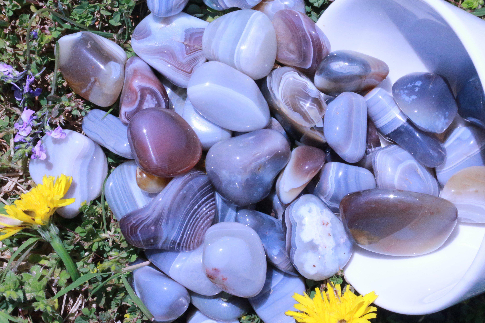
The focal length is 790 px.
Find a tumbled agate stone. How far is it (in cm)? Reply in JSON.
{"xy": [398, 220], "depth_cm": 23.7}
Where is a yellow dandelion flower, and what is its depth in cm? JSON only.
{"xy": [333, 312], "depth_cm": 23.6}
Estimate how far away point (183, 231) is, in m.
0.254
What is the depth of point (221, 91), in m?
0.244
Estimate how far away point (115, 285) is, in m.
0.269
